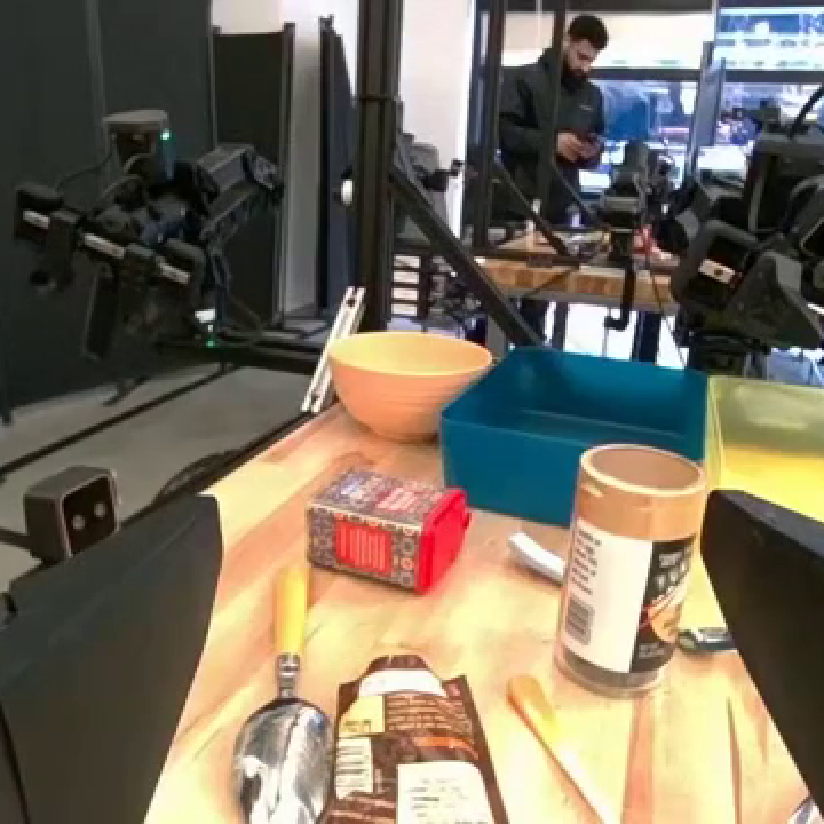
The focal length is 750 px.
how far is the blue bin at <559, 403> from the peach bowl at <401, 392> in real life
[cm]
21 cm.
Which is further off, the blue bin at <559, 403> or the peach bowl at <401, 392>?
The blue bin.
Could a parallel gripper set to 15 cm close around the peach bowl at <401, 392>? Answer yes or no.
Yes.
